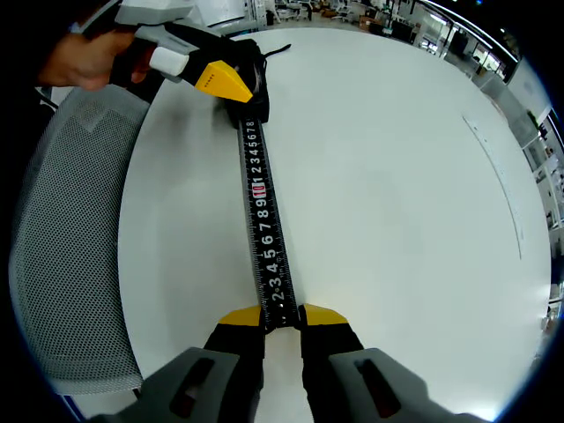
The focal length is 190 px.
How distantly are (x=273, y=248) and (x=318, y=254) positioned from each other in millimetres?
36

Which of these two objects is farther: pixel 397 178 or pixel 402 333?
pixel 397 178

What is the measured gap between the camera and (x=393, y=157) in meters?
0.163

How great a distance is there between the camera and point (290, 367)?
0.362 ft

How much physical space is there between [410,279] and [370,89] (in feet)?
0.828

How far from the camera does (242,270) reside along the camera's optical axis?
13.6 centimetres

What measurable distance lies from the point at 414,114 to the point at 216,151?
10.56 inches

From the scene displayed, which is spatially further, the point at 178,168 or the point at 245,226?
the point at 178,168

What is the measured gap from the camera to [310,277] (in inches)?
5.22

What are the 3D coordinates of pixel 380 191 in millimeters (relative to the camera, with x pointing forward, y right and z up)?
(152, 86, 24)

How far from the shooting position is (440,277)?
12.3cm

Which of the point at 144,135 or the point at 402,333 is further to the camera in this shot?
the point at 144,135

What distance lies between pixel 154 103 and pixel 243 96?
24.2 centimetres

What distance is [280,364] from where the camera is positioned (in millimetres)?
111

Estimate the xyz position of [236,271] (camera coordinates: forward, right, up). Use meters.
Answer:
(0.136, -0.037, -0.041)

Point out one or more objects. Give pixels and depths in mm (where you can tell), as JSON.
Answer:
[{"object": "blade", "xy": [264, 220], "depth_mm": 133}, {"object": "grey mesh chair", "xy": [70, 247]}]

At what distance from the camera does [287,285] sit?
0.117m

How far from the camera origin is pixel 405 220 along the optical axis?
0.142m
